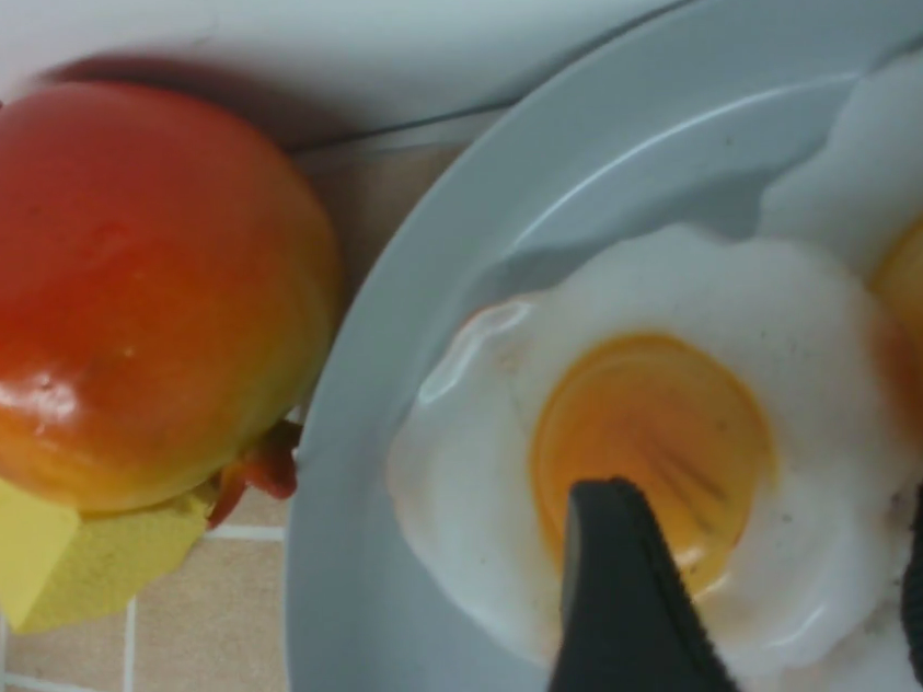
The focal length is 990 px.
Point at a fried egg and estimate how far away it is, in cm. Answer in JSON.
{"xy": [694, 372], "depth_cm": 14.6}
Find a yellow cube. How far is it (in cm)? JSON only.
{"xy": [72, 562], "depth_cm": 20.1}
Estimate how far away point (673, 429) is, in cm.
14.4
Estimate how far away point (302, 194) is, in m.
0.181
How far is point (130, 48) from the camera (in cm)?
17.1
